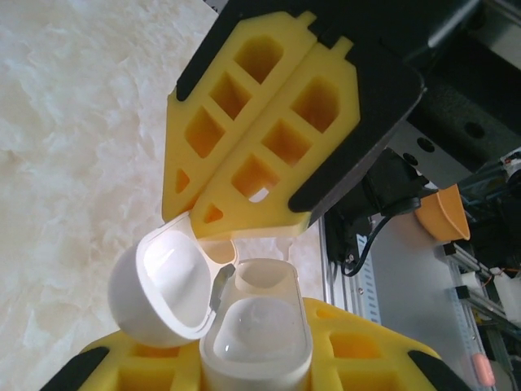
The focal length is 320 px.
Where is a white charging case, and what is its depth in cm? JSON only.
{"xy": [256, 326], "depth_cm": 6.8}
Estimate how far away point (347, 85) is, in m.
0.07
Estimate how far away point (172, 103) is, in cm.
8.9
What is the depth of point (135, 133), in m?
0.31
